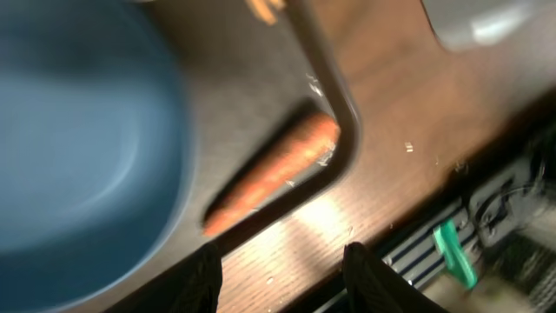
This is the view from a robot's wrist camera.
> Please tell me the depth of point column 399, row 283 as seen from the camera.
66 millimetres
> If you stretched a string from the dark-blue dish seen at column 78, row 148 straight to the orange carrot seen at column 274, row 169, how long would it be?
131 millimetres
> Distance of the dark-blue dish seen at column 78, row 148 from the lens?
184 millimetres
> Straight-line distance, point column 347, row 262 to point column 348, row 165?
153 millimetres
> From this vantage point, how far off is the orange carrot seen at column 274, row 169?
206 millimetres
